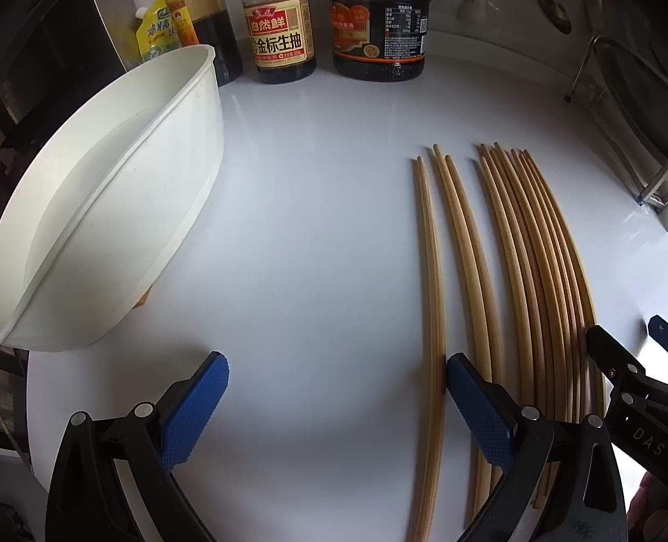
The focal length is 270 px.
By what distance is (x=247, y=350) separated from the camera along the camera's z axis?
12.1 cm

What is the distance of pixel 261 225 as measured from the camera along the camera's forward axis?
151 mm

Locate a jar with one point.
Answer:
[377, 33]

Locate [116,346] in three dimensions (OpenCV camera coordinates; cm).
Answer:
(-13.7, 4.6, 12.4)

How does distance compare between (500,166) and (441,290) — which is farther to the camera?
(500,166)

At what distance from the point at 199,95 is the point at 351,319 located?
0.454ft

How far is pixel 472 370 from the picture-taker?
8.9 centimetres

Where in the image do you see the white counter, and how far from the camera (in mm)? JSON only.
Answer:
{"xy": [315, 231], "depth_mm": 147}

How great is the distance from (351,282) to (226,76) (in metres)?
0.30

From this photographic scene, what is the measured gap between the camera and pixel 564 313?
11.0 cm

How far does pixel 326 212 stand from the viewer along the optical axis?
0.15 metres

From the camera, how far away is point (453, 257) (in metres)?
0.13

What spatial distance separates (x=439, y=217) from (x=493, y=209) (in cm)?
4.1

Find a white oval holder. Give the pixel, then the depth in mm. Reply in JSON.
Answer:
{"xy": [113, 196], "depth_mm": 75}

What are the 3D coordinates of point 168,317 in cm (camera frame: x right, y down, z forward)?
(-9.4, 2.5, 13.0)

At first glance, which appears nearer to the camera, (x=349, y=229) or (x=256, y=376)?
(x=256, y=376)

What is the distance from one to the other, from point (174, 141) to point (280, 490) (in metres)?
0.17

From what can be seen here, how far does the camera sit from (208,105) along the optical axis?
120 mm

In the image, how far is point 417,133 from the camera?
180 millimetres

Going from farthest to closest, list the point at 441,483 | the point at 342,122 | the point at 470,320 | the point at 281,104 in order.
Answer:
1. the point at 281,104
2. the point at 342,122
3. the point at 470,320
4. the point at 441,483
